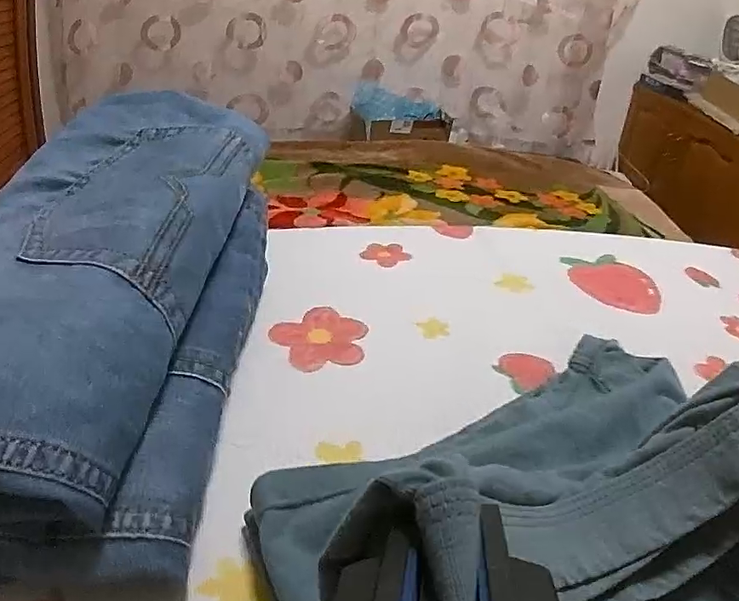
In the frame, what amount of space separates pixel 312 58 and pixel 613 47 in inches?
46.71

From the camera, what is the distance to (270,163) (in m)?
1.234

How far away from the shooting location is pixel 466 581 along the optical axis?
0.095 m

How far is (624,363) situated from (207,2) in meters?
1.923

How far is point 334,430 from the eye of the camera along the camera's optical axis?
0.238 m

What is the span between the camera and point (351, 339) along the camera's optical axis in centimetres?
29.5

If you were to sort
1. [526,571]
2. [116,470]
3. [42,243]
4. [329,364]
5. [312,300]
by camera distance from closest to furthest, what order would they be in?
[526,571] → [116,470] → [42,243] → [329,364] → [312,300]

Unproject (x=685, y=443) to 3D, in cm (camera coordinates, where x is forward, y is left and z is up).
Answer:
(15.3, -10.8, -4.6)

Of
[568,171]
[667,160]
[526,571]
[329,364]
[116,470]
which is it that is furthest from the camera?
[667,160]

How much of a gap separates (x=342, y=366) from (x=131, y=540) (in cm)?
14.7

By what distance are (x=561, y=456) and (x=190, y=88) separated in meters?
1.980

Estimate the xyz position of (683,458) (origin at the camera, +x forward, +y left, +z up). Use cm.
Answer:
(15.0, -10.6, -5.1)

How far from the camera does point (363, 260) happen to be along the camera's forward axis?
0.367 meters

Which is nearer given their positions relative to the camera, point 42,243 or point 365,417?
point 42,243

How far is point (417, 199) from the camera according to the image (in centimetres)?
113.1

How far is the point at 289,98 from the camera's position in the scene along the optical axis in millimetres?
1886

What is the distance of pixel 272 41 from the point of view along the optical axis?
175.0cm

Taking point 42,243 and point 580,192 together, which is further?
point 580,192

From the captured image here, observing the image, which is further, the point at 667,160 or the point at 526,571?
the point at 667,160

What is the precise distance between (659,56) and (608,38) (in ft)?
0.820

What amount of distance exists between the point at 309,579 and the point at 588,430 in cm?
13.6

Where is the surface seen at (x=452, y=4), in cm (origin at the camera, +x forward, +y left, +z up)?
(173.3, -25.9, 111.8)

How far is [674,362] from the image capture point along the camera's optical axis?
0.294 metres
